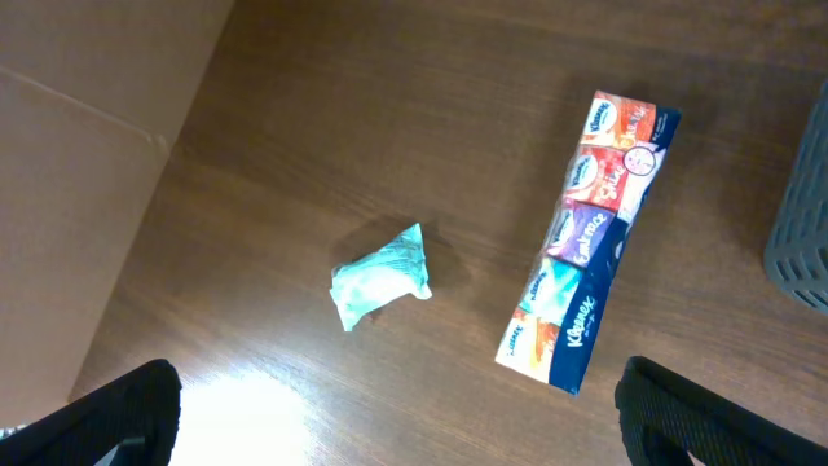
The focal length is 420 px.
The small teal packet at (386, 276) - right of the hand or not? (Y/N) N
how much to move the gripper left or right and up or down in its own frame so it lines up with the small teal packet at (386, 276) 0.029 m left / 0.157 m down
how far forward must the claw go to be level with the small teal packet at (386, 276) 0.298 m
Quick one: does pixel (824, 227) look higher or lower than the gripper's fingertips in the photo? higher
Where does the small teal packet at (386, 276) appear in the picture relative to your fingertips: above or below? above
